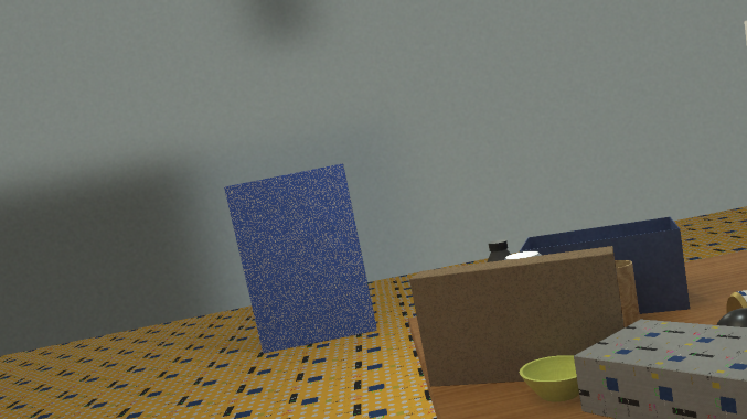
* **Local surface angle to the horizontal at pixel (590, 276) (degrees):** 90
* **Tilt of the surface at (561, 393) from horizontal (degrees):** 56
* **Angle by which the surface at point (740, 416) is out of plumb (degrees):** 0
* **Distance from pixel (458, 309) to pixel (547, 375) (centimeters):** 13
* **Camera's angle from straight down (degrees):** 87
